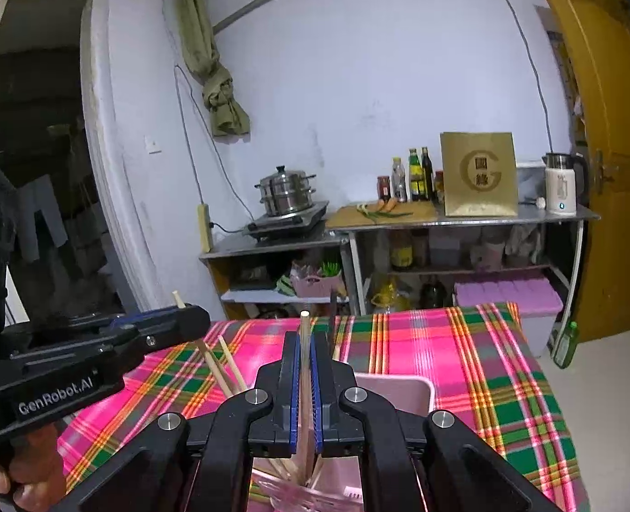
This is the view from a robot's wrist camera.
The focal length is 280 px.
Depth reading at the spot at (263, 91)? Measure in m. Looks like 1.39 m.
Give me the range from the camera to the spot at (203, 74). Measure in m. The depth is 1.26 m.
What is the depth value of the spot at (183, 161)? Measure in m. It's about 1.21 m away.
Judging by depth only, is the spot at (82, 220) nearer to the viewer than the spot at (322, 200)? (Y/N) N
